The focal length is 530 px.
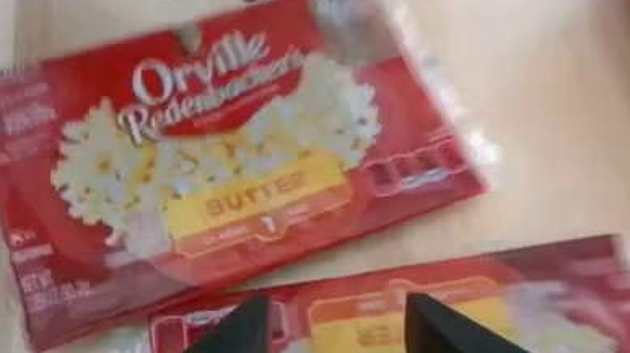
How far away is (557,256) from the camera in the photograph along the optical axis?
179 mm

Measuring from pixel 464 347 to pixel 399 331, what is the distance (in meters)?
0.085

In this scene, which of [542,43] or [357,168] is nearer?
[357,168]

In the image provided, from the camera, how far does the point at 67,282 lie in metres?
0.159

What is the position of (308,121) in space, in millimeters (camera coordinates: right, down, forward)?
(-3, -20, 196)

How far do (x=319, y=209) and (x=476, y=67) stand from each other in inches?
4.10

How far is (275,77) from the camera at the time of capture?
0.203 metres

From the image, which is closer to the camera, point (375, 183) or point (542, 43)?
point (375, 183)

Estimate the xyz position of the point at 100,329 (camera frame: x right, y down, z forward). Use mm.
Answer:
(-65, 46, 153)

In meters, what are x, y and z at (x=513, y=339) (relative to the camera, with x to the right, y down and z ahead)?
(0.061, 0.050, 0.161)

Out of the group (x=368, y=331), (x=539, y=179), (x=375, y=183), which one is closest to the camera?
(x=368, y=331)

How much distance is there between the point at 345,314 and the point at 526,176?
0.325 ft

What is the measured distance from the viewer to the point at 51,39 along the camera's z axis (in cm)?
21.1

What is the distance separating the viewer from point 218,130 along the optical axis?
189 mm

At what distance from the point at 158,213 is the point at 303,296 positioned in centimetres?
5.5

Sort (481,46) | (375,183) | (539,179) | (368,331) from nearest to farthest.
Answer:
(368,331) → (375,183) → (539,179) → (481,46)

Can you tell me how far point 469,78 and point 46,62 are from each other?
0.168 metres

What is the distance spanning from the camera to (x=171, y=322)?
15.5 cm

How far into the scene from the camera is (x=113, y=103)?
7.42 inches

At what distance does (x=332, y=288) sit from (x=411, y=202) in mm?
43

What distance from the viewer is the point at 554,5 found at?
10.12 inches

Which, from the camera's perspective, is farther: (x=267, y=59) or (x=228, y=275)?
(x=267, y=59)

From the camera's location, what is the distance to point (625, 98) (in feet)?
0.778
